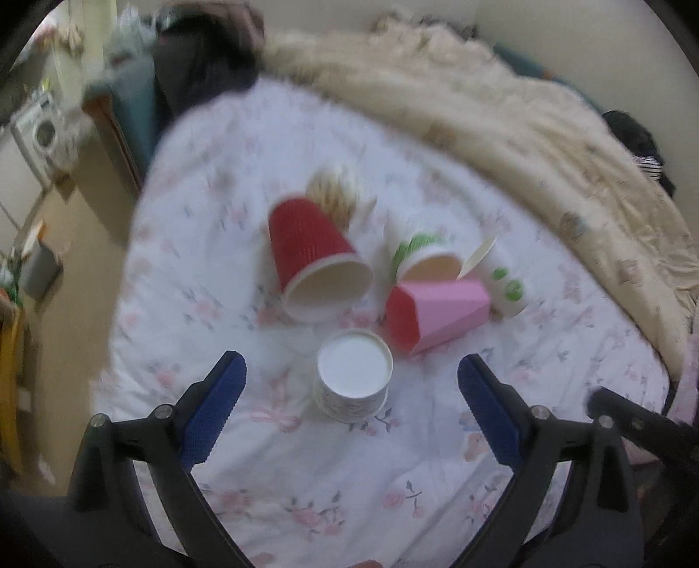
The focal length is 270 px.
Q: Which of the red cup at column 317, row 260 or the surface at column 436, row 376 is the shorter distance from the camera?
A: Between the red cup at column 317, row 260 and the surface at column 436, row 376, the one closer to the camera is the red cup at column 317, row 260.
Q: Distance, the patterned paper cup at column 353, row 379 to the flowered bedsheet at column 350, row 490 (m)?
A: The patterned paper cup at column 353, row 379 and the flowered bedsheet at column 350, row 490 sit about 0.114 metres from each other.
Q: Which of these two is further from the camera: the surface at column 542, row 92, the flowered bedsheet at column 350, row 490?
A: Of the surface at column 542, row 92 and the flowered bedsheet at column 350, row 490, the one with the larger depth is the surface at column 542, row 92.
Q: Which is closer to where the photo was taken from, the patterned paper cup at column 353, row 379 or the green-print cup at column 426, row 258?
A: Checking the patterned paper cup at column 353, row 379 against the green-print cup at column 426, row 258, the one with less depth is the patterned paper cup.
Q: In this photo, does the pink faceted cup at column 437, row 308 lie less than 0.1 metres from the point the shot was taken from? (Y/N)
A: N
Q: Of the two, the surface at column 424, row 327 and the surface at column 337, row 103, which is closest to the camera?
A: Of the surface at column 424, row 327 and the surface at column 337, row 103, the shallower in depth is the surface at column 424, row 327.
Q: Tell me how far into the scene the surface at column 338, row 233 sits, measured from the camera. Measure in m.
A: The surface at column 338, row 233 is at a depth of 0.251 metres.
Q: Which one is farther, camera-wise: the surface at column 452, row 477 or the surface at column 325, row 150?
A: Between the surface at column 452, row 477 and the surface at column 325, row 150, the object deeper in the scene is the surface at column 325, row 150.
